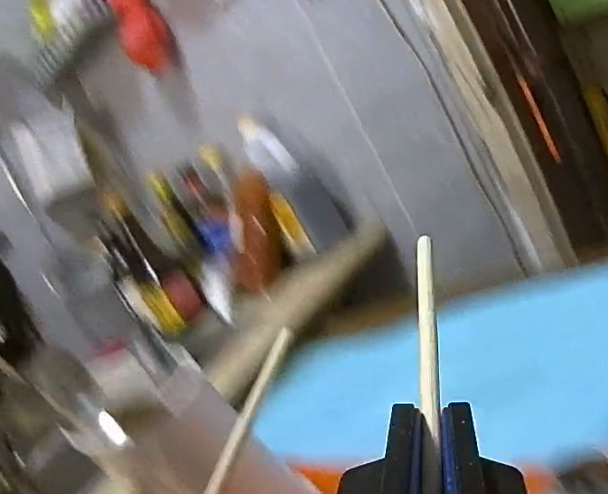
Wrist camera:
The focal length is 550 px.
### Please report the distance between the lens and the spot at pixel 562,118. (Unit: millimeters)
1284 millimeters.

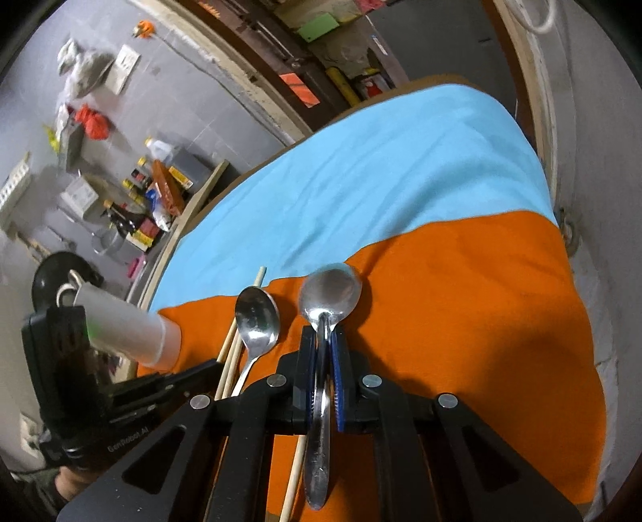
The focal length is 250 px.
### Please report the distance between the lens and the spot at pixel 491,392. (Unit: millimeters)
67 millimeters.

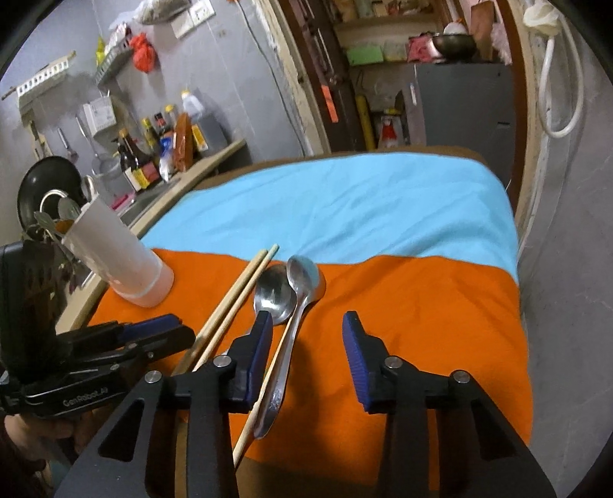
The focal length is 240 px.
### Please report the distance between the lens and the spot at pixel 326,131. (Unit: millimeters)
681 millimeters.

